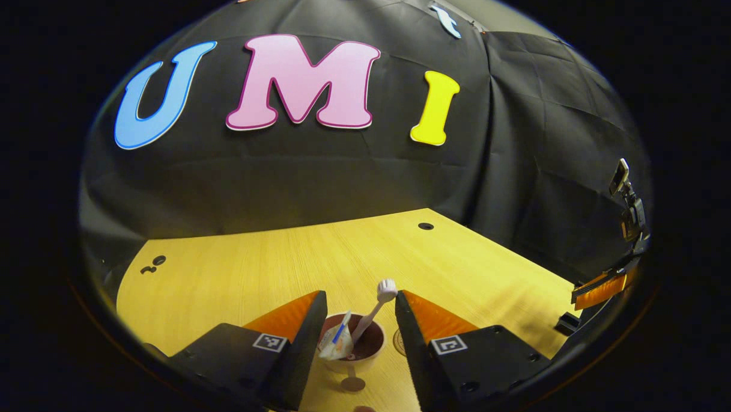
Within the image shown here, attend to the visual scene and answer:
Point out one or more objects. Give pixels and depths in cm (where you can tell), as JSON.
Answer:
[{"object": "toothbrush", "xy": [377, 303]}, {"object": "desk", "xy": [233, 276], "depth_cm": 30.6}, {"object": "coaster", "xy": [399, 342]}, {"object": "toothpaste", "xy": [336, 343]}]

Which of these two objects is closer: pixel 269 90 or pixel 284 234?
pixel 269 90

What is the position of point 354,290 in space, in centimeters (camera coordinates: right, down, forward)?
(-2.1, 17.7, 32.6)

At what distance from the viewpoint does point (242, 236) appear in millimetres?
454

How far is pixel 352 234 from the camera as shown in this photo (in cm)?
52.8

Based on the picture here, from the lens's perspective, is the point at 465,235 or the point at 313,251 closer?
the point at 313,251

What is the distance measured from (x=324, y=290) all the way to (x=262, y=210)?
29.2cm

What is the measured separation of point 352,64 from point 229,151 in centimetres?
38.4

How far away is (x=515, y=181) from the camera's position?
67.6cm

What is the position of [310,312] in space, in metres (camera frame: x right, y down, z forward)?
(-0.036, 0.079, 0.105)

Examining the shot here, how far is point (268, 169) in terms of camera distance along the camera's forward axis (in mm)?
415

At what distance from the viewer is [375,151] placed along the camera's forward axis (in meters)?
0.511

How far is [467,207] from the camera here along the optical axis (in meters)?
0.805

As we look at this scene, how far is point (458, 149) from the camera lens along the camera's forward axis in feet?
2.107

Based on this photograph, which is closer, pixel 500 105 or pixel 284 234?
pixel 284 234

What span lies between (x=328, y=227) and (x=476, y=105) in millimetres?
778

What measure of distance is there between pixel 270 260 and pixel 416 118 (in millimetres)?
584

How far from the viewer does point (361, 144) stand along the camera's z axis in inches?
19.10
